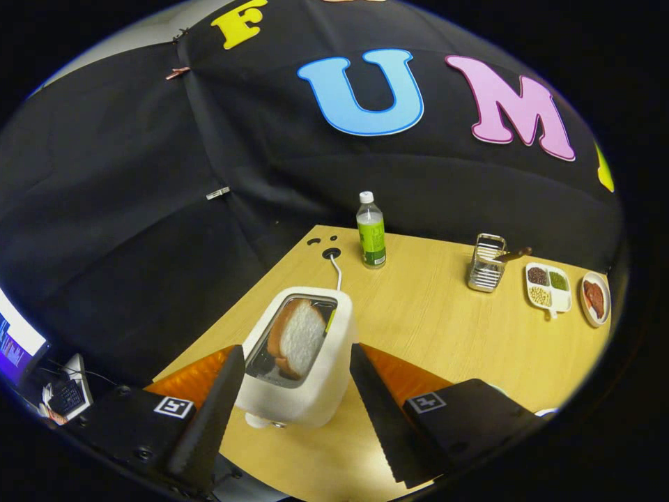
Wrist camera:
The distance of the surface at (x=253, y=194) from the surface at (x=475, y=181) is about 800mm.
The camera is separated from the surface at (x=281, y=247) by 1048mm.
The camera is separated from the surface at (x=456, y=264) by 541mm.
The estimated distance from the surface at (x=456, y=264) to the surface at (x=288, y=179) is 643mm.
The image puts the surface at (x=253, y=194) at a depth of 866mm.
